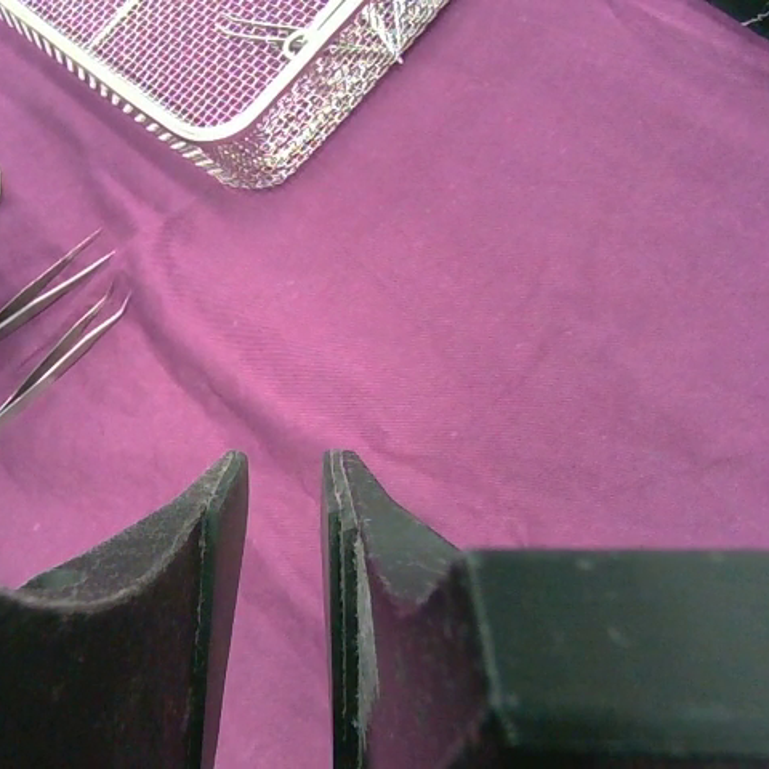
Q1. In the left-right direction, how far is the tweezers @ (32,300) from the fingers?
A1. left 14.1 cm

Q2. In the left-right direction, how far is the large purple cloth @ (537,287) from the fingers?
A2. right 11.1 cm

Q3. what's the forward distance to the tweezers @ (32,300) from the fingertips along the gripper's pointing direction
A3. 17.1 cm

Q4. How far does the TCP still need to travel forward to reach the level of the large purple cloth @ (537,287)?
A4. 13.4 cm

